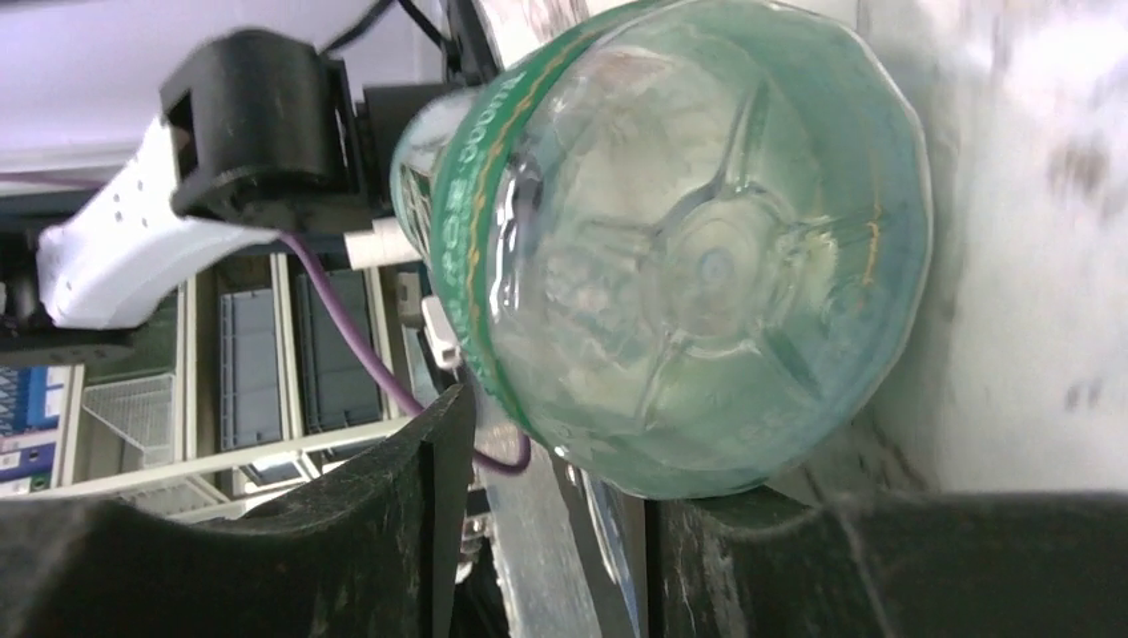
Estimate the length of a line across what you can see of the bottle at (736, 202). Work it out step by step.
Physical size ≈ 6.7 cm
Edges: (486, 387), (895, 86)
Size in pixels = √((895 − 486)² + (387 − 86)²) = 508 px
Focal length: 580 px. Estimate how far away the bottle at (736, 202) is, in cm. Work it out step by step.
Distance from the camera = focal length × physical size ÷ size in pixels = 580 × 6.7 ÷ 508 = 7.6 cm
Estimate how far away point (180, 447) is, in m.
1.750
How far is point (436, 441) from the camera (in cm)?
11.1
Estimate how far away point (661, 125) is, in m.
0.073
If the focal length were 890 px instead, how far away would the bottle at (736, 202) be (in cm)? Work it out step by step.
Distance from the camera = focal length × physical size ÷ size in pixels = 890 × 6.7 ÷ 508 = 11.7 cm
